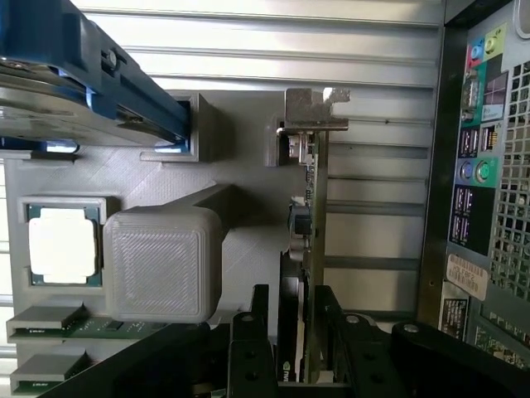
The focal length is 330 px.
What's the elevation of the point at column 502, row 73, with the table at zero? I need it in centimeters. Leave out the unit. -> 5.2
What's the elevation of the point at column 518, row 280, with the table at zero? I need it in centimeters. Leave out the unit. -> 7.8
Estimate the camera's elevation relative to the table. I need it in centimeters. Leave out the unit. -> 22.2
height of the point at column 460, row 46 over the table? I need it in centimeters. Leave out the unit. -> 2.1
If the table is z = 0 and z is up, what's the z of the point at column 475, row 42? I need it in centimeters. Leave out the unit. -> 2.8
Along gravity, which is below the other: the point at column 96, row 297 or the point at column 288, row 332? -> point at column 96, row 297
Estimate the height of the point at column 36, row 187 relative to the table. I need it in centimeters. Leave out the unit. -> 0.0
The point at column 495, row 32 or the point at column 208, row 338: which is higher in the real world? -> point at column 208, row 338
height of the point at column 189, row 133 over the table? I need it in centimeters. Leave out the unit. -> 4.0
